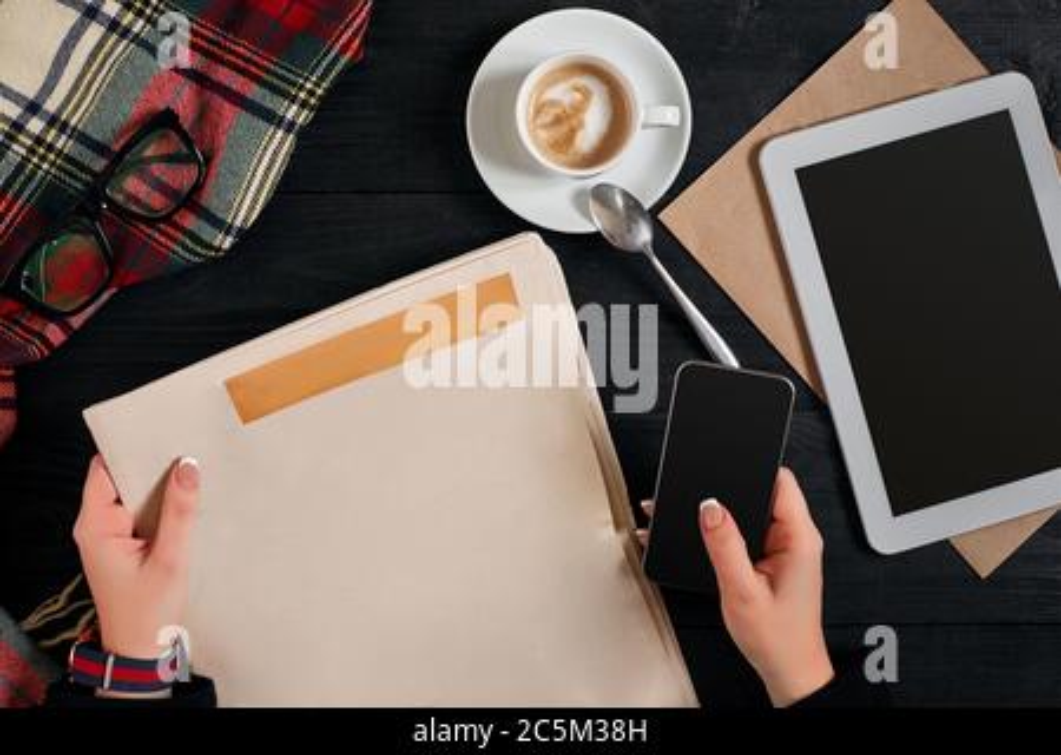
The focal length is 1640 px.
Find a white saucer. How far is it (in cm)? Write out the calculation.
Position in the image: (512, 154)
Edges: (477, 166), (675, 64)
Apparent size = √((675 − 477)² + (166 − 64)²) = 223 px
True size ≈ 14.2 cm
Distance = focal length × true size / apparent size = 1640 × 14.2 / 223 = 104.4 cm
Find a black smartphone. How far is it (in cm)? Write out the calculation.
Position in the image: (715, 465)
Edges: (675, 586), (748, 371)
Apparent size = √((748 − 675)² + (586 − 371)²) = 227 px
True size ≈ 14.2 cm
Distance = focal length × true size / apparent size = 1640 × 14.2 / 227 = 102.6 cm
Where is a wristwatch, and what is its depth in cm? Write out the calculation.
Position in the image: (123, 668)
Edges: (69, 664), (178, 673)
Apparent size = √((178 − 69)² + (673 − 664)²) = 109 px
True size ≈ 6.7 cm
Distance = focal length × true size / apparent size = 1640 × 6.7 / 109 = 100.8 cm
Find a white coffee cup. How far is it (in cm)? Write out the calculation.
Position in the image: (630, 109)
Edges: (517, 107), (680, 119)
Apparent size = √((680 − 517)² + (119 − 107)²) = 163 px
True size ≈ 10.2 cm
Distance = focal length × true size / apparent size = 1640 × 10.2 / 163 = 102.6 cm
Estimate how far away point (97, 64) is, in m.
1.001
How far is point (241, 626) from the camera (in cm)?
102.8
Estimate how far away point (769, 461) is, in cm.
102.2
